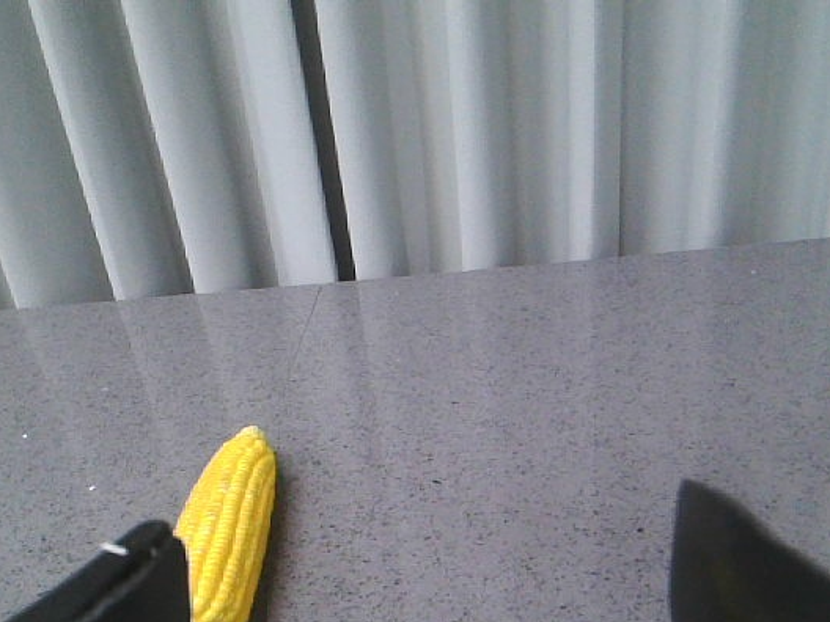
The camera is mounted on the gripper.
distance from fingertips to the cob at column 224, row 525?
12.0 in
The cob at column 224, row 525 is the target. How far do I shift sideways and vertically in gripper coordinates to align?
left: 4.1 in, down: 5.8 in
